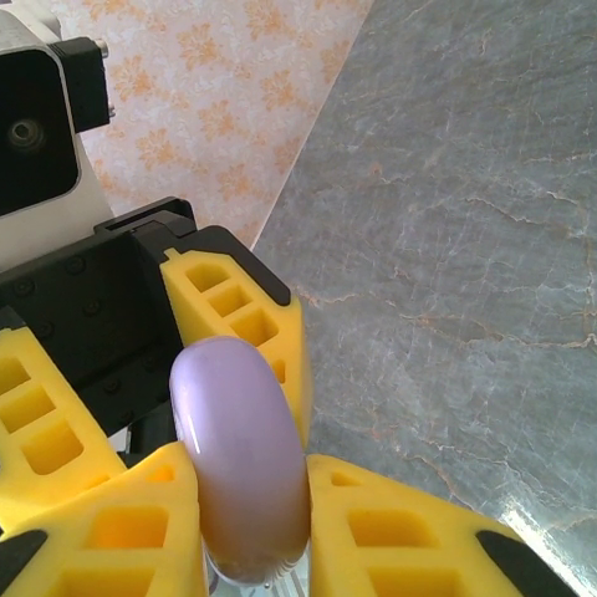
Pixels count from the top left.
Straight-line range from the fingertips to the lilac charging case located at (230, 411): 0.8 inches.
